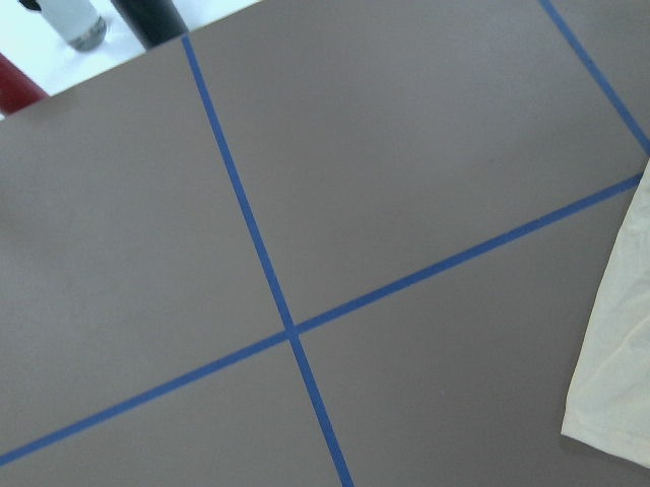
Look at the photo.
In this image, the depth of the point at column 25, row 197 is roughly 564 millimetres.
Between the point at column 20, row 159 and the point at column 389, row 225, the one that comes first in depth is the point at column 389, row 225.
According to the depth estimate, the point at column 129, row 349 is 488 millimetres from the camera.
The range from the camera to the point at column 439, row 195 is 490 millimetres.
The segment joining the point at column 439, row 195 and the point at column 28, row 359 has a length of 467 millimetres.
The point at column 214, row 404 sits 459 millimetres from the camera.
